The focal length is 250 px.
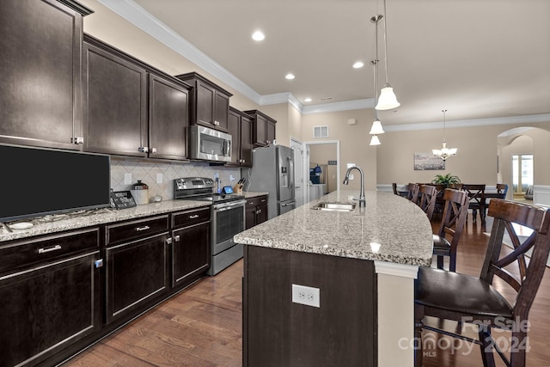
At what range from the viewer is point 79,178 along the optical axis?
1857mm

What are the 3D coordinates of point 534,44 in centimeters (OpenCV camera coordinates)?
(358, -192, 345)

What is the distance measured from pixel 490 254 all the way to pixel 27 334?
2.50m

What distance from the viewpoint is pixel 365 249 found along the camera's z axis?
916 mm

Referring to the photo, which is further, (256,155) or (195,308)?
(256,155)

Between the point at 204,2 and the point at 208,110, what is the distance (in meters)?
1.12

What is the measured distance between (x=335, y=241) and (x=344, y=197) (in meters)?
2.10

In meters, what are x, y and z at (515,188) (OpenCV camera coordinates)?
(11.45, 0.25, 11.92)

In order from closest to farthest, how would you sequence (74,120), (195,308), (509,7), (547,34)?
1. (74,120)
2. (195,308)
3. (509,7)
4. (547,34)

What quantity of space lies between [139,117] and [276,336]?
87.5 inches

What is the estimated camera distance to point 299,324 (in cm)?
102

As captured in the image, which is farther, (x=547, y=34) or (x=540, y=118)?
(x=540, y=118)

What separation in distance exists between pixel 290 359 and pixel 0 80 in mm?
2101

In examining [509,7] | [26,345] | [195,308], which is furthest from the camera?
[509,7]

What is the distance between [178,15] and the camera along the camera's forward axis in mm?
2783

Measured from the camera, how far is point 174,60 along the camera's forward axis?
3277 mm

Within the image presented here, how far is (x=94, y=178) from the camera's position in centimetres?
196

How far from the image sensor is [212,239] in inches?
113

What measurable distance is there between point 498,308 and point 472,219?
6954 mm

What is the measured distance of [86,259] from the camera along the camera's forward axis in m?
1.62

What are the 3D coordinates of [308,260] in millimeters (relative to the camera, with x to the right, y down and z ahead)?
(134, 312, 1011)

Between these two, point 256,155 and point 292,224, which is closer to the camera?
point 292,224

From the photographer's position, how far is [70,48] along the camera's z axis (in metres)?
1.73
